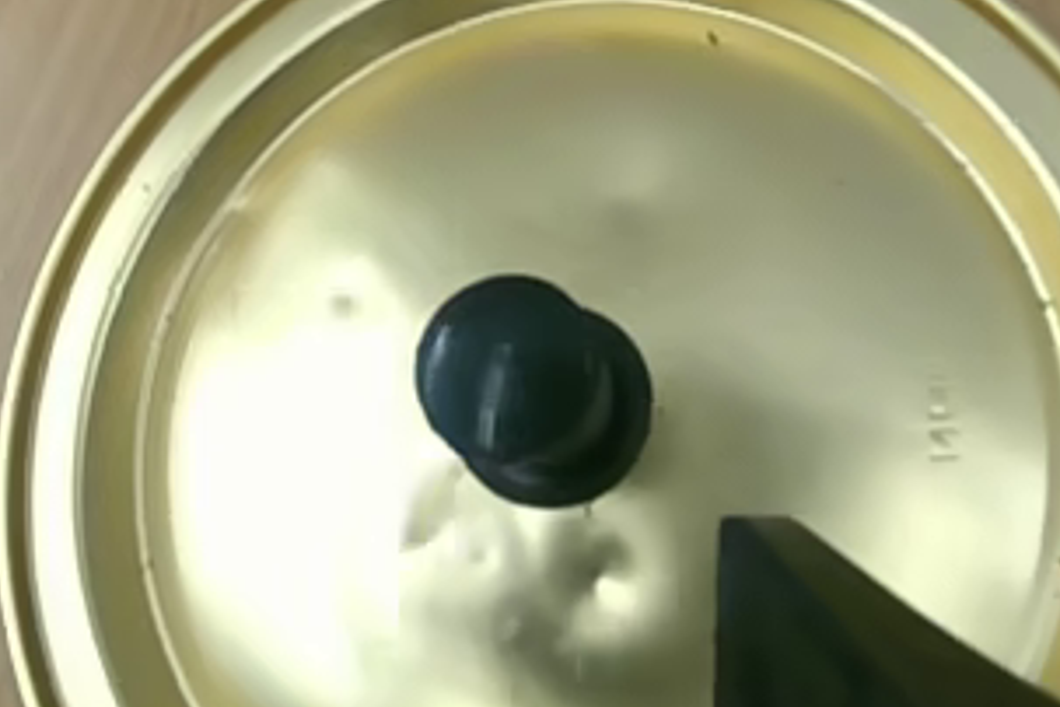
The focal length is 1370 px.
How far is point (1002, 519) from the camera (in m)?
0.172
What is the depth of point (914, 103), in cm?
18.9
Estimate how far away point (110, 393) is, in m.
0.205
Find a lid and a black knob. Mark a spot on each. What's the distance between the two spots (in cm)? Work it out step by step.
Lid: pixel (736, 306), depth ≈ 18.6 cm
Black knob: pixel (533, 386), depth ≈ 16.1 cm
Gap across the image ≈ 3.0 cm
Depth gap = 18.6 - 16.1 = 2.5 cm
Distance = √(gap across the image² + depth gap²) = √(3.0² + 2.5²) = 3.9 cm
